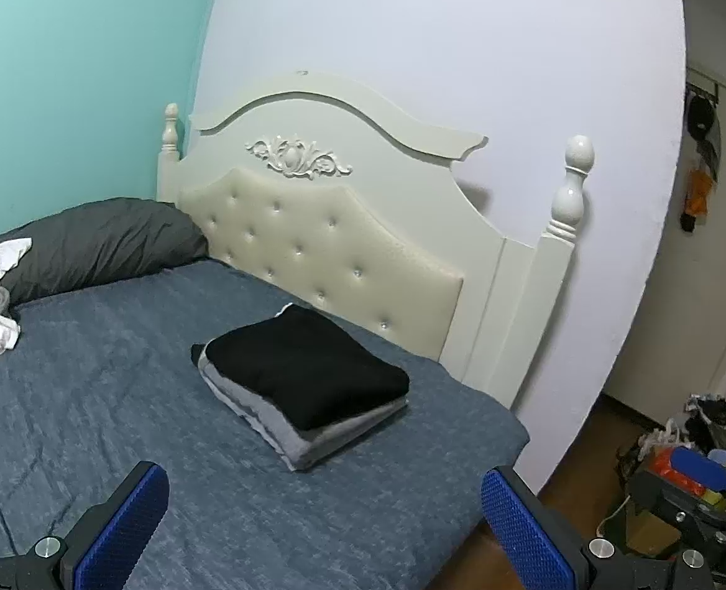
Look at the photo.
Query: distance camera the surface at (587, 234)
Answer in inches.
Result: ~28.1 in
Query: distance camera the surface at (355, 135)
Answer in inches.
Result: ~34.1 in
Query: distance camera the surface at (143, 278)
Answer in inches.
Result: ~41.7 in
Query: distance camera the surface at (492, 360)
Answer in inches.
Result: ~31.4 in
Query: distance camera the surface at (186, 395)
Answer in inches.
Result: ~25.3 in
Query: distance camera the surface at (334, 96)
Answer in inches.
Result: ~33.8 in
